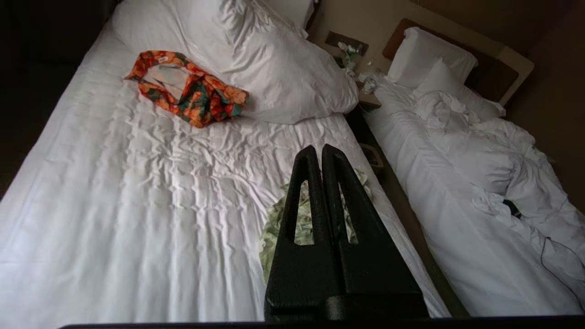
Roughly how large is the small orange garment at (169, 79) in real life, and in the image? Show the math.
Real size ≈ 42.7 cm
Endpoints: (136, 60), (232, 116)
Size in the image = √((232 - 136)² + (116 - 60)²) = 111 px
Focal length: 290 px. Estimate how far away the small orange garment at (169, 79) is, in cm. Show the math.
Distance = focal length × real size / size in the image = 290 × 42.7 / 111 = 111.6 cm
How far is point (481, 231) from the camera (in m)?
1.328
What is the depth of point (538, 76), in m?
2.690
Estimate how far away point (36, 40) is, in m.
1.693
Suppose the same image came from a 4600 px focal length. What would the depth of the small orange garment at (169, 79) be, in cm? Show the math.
Distance = focal length × real size / size in the image = 4600 × 42.7 / 111 = 1769.5 cm
